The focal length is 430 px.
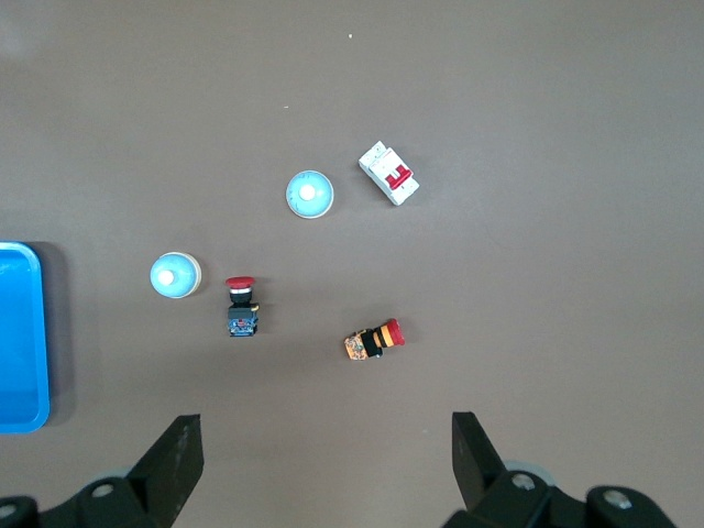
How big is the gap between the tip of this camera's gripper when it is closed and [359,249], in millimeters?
436

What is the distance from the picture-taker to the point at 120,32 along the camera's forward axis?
0.57 meters

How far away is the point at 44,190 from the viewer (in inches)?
23.00

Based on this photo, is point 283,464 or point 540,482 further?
point 283,464

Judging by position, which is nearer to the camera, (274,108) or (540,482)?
(540,482)

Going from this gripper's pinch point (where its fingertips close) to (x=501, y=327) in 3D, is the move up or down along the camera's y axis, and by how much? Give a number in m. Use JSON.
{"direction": "down", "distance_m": 0.027}

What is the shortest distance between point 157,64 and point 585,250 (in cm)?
64.1

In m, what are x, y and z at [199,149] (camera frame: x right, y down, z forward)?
(-0.212, -0.160, 0.580)

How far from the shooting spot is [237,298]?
1.865ft

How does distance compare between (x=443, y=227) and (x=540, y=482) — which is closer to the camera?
(x=540, y=482)

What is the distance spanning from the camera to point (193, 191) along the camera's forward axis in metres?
0.58

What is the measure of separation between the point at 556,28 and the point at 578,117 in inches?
4.82

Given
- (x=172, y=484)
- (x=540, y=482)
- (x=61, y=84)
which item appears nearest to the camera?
(x=540, y=482)

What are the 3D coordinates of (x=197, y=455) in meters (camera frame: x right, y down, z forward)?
(-0.054, 0.065, 0.144)

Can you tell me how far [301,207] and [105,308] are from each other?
318mm

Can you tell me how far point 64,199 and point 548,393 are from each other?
735 mm

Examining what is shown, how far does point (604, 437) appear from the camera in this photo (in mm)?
613

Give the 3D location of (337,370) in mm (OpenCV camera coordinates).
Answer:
(-25, 148, 605)

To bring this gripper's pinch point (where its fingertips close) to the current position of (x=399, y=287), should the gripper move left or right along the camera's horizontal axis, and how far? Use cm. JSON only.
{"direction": "right", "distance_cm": 7.4}

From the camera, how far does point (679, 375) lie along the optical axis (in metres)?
0.61

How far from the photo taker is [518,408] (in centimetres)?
61.0

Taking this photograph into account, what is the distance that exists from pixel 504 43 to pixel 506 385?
0.47 m

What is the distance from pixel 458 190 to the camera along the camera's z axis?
0.58 metres

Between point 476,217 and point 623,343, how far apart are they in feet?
0.92

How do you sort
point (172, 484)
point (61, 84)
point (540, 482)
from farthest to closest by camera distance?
point (61, 84), point (172, 484), point (540, 482)

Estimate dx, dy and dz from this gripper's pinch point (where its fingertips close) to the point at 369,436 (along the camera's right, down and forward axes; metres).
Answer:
(0.032, 0.186, 0.448)

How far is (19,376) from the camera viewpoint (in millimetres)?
601
